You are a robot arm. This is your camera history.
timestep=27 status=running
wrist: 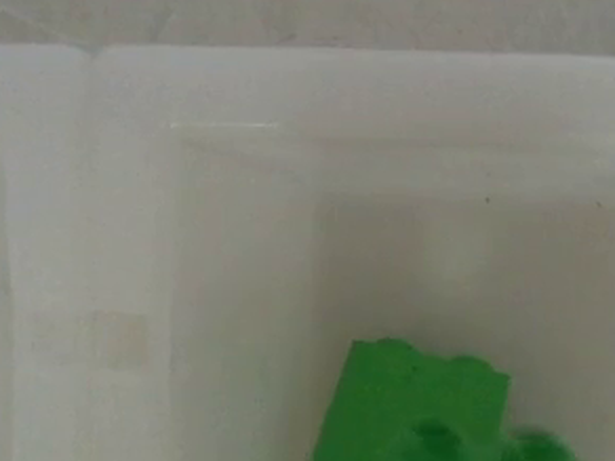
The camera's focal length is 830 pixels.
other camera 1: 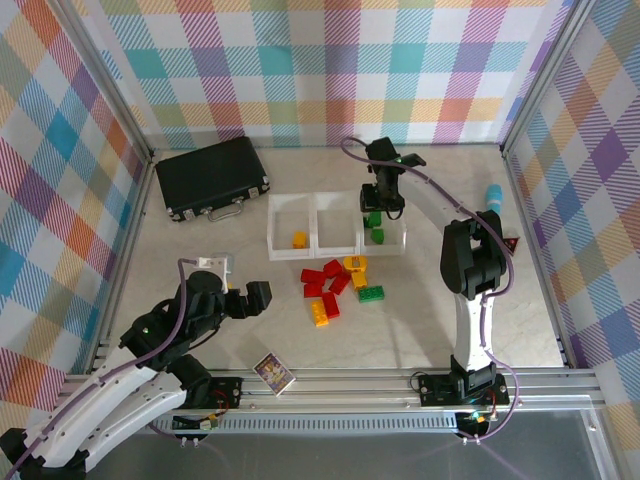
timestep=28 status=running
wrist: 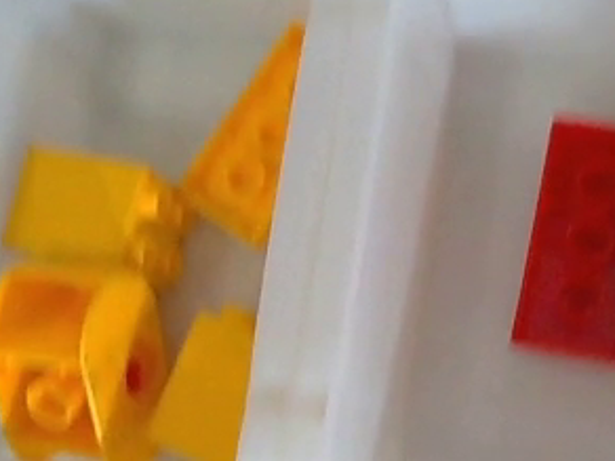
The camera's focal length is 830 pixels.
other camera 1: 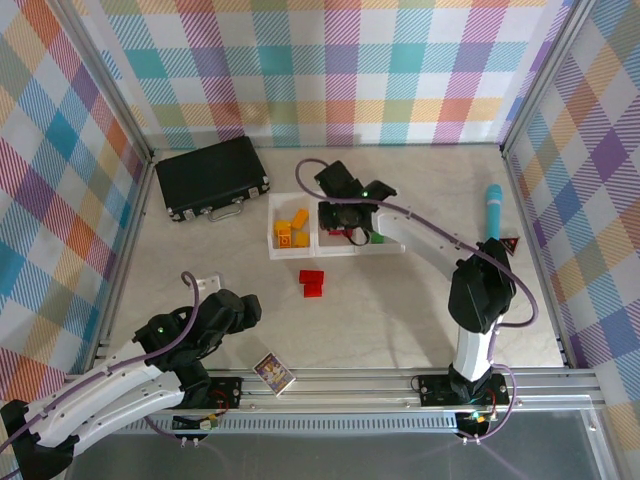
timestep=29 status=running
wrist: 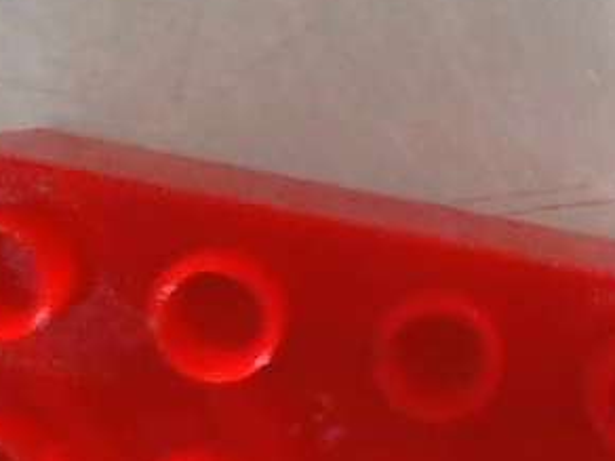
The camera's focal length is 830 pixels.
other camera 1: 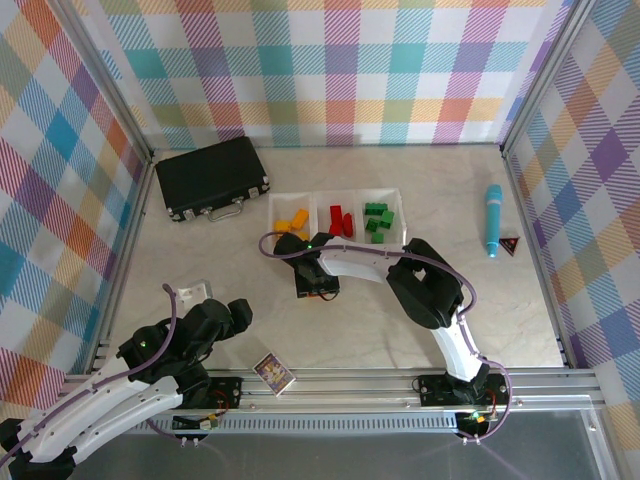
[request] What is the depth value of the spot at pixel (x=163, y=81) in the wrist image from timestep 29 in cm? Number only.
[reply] 8.1
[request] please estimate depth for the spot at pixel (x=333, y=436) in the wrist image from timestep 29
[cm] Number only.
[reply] 6.2
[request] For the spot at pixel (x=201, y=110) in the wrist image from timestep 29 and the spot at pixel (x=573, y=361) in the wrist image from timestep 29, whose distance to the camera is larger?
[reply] spot at pixel (x=201, y=110) in the wrist image from timestep 29
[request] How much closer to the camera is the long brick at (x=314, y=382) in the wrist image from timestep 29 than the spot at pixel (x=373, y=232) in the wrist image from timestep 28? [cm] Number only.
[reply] 12.6
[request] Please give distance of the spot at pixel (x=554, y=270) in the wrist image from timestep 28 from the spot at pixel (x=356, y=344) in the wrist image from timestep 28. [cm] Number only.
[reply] 6.9
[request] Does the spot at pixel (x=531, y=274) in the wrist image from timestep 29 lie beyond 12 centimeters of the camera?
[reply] No
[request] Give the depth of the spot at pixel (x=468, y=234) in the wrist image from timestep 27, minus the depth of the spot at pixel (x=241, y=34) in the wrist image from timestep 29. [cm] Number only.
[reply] 8.9
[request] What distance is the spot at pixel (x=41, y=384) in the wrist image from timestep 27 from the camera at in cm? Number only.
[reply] 10.6
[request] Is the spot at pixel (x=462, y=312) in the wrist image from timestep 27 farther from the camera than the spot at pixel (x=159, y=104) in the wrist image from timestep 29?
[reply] Yes
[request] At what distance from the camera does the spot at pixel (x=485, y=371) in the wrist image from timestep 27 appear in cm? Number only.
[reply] 15.6
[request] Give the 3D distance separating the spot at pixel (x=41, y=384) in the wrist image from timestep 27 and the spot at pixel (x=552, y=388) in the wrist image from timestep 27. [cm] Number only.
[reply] 10.2
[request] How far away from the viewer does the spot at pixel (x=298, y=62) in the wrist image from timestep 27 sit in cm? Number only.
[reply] 9.8
